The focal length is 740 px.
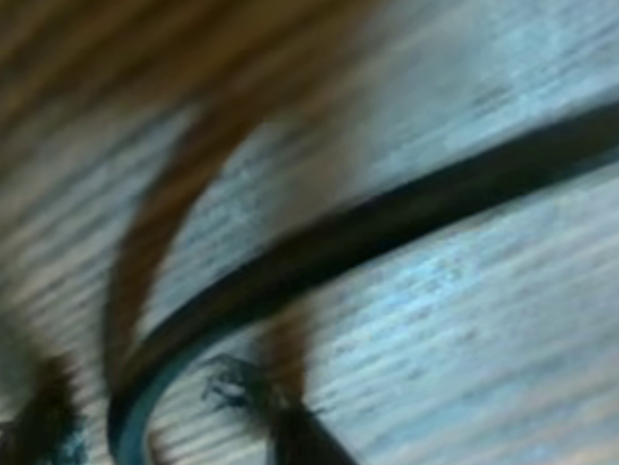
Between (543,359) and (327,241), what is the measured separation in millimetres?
35

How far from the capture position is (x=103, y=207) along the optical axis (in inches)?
2.85

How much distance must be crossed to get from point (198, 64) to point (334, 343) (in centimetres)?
4.2

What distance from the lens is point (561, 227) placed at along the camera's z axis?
0.268ft

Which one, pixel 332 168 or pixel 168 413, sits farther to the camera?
pixel 168 413

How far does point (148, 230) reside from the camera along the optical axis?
7.5 cm

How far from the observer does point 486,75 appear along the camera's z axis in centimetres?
6.7

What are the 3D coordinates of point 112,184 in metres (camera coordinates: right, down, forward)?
(-0.019, -0.005, 0.070)

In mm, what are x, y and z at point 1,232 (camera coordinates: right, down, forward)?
(-32, 0, 73)

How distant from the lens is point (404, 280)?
0.278 ft

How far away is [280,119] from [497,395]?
5.3 cm

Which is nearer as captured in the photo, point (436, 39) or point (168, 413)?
point (436, 39)

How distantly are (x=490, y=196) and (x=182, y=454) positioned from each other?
5.7 cm

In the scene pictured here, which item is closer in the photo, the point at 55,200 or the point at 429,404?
the point at 55,200

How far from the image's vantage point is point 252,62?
0.063m

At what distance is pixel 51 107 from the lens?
0.208 ft

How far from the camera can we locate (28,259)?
0.076m

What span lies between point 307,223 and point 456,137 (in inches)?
0.67

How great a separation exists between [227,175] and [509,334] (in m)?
0.042

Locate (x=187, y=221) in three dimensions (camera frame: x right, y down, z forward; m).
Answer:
(-0.013, -0.001, 0.075)

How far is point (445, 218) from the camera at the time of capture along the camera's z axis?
0.258 ft
